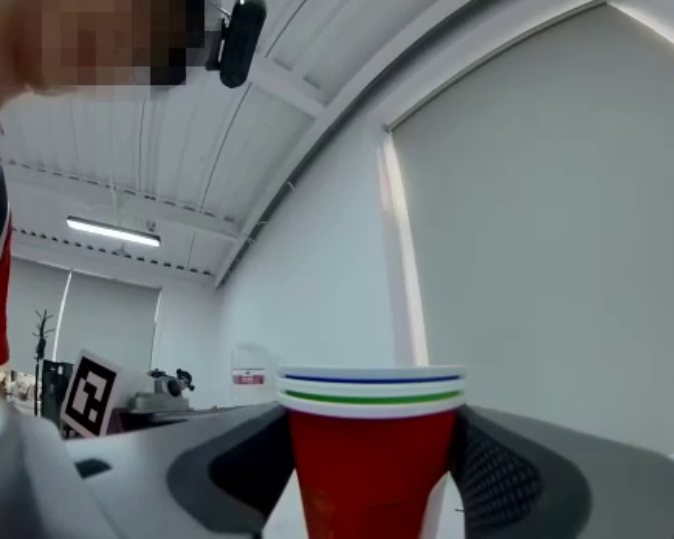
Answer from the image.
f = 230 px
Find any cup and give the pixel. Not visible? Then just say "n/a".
(371, 491)

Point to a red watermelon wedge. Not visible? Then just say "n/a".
n/a

